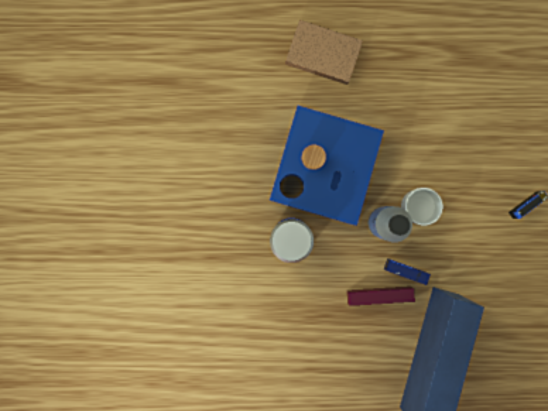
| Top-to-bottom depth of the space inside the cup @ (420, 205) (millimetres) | 41 mm |
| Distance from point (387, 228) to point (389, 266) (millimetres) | 124 mm |
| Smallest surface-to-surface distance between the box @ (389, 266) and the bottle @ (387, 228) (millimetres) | 33 mm |
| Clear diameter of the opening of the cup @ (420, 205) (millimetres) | 56 mm |
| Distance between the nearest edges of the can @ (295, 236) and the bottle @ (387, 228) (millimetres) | 99 mm |
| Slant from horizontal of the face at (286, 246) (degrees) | 0 deg |
